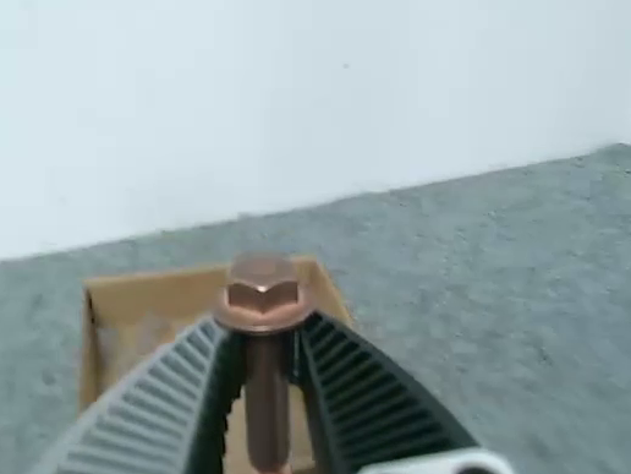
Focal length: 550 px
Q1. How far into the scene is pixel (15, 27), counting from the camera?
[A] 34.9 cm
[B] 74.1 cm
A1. [A]

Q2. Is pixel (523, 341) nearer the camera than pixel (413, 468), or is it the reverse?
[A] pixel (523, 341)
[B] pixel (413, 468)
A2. [B]

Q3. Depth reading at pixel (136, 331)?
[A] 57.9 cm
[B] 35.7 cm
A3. [B]

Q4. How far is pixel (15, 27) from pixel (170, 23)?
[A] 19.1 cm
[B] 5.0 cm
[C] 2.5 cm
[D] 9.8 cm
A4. [D]

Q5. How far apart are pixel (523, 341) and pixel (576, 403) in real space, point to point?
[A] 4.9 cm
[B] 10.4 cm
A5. [A]

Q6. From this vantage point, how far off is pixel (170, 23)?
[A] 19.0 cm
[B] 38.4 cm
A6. [B]

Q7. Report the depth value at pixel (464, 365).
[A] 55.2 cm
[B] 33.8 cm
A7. [B]

